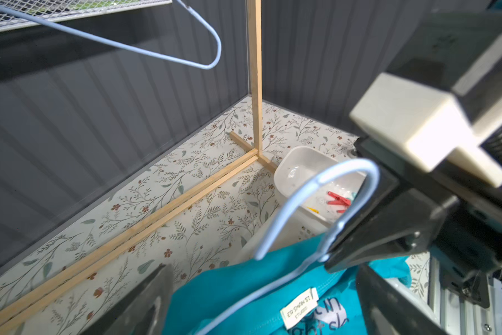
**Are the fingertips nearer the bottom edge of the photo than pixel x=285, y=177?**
Yes.

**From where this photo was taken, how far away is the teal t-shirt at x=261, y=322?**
Approximately 175 mm.

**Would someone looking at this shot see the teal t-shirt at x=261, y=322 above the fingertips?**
No.

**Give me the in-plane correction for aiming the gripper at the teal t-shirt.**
Left 1 mm; down 112 mm.

